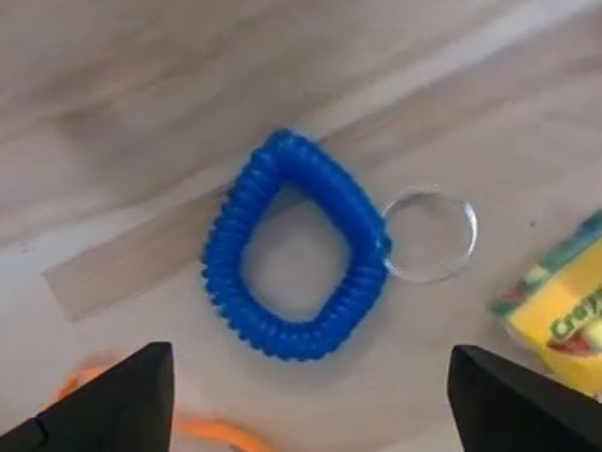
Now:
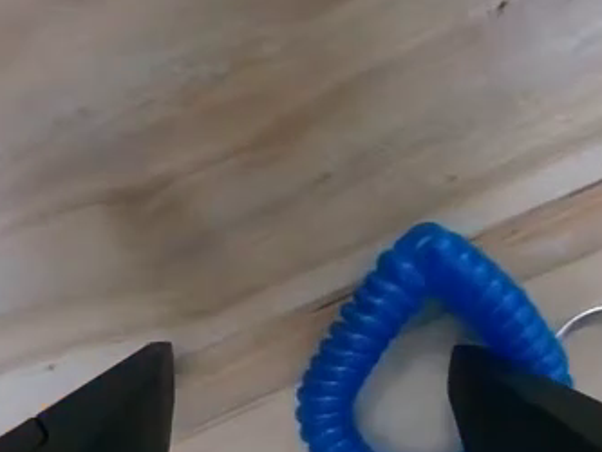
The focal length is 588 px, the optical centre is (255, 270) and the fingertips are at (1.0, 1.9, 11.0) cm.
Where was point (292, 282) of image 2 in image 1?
[198, 174]
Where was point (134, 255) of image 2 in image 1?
[83, 160]
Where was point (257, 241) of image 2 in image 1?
[171, 145]
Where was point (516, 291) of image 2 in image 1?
[353, 184]
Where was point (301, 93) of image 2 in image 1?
[195, 39]
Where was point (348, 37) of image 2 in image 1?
[224, 0]
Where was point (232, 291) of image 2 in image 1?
[153, 184]
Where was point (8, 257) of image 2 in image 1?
out of view
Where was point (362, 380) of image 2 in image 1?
[241, 256]
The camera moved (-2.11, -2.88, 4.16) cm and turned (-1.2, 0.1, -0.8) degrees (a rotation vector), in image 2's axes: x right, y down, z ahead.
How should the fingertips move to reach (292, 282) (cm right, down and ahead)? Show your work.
Same point in image 1: (198, 174)
Lens distortion: small
Corrected for the turn = (198, 174) rotated by (1.2, -0.1, 0.8) degrees = (198, 160)
Shift in y = 160 - 282 = -122 px
Pixels from centre = 160 - 270 = -110 px
Depth = (focal length * move down - pixels from centre * move ahead) / shift = (588 * (-2.88) - (-110) * 4.16) / (-122) = (-1693.44 - (-457.6)) / (-122) = -1235.84 / (-122) = 10.1 cm
Right of the camera = (x - centre x) * depth / focal length = (292 - 255) * 10.1 / 588 = 0.6 cm
Down from the camera = (y - centre y) * depth / focal length = (282 - 270) * 10.1 / 588 = 0.2 cm
From the fingertips = (right, down, depth) - fingertips = (0.6, 0.2, 10.1) - (1.0, 1.9, 11.0) = (-0.4, -1.7, -0.9) cm
Between the fingers? no
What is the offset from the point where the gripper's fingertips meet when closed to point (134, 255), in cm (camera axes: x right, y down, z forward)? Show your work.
Same point in image 1: (83, 160)
Lens distortion: small
Corrected for the turn = (83, 160) rotated by (1.2, -0.1, 0.8) degrees = (83, 145)
Shift in y = 145 - 255 = -110 px
Pixels from centre = 145 - 270 = -125 px
Depth = (focal length * move down - pixels from centre * move ahead) / shift = (588 * (-2.88) - (-125) * 4.16) / (-110) = (-1693.44 - (-520)) / (-110) = -1173.44 / (-110) = 10.7 cm
Right of the camera = (x - centre x) * depth / focal length = (134 - 255) * 10.7 / 588 = -2.2 cm
Down from the camera = (y - centre y) * depth / focal length = (255 - 270) * 10.7 / 588 = -0.3 cm
From the fingertips = (right, down, depth) - fingertips = (-2.2, -0.3, 10.7) - (1.0, 1.9, 11.0) = (-3.2, -2.2, -0.3) cm
Between the fingers? no
